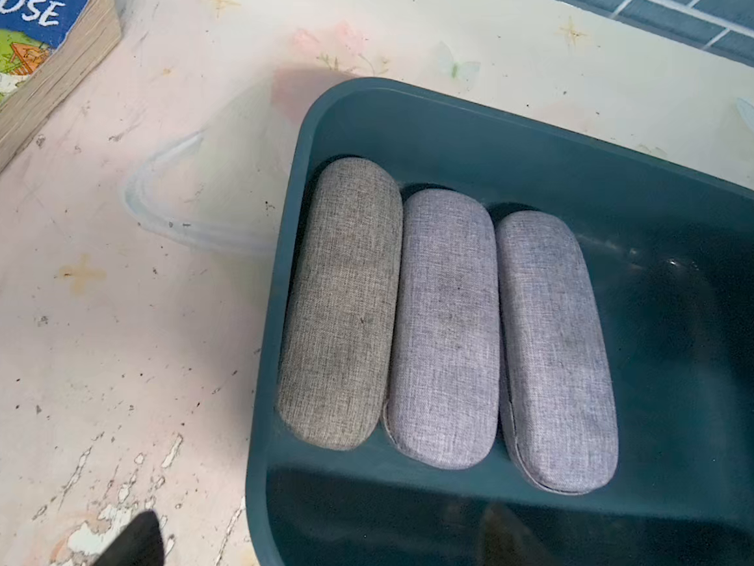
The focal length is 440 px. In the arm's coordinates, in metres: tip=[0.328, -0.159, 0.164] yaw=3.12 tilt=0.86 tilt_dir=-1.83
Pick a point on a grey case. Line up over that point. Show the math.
Grey case: pixel (339, 308)
Going straight down, the gripper lands at: (267, 476)
Gap right in the picture ≈ 0.041 m
Gap up in the picture ≈ 0.074 m
Picture right, in the arm's axes = (cos(yaw), sin(yaw)) = (cos(3.12), sin(3.12)) = (-1.000, 0.022)
Picture up, in the arm's axes = (-sin(yaw), cos(yaw)) = (-0.022, -1.000)
Move = gap right × picture right + gap up × picture up = 0.041 × (-1.000, 0.022) + 0.074 × (-0.022, -1.000) = (-0.043, -0.073) m
New position = tip + move = (0.328, -0.159) + (-0.043, -0.073) = (0.285, -0.232) m
Length of the move = √((-0.043)² + (-0.073)²) = 0.085 m
Lined up before the move (within 0.02 m)? 0.085 ≥ 0.02, so no
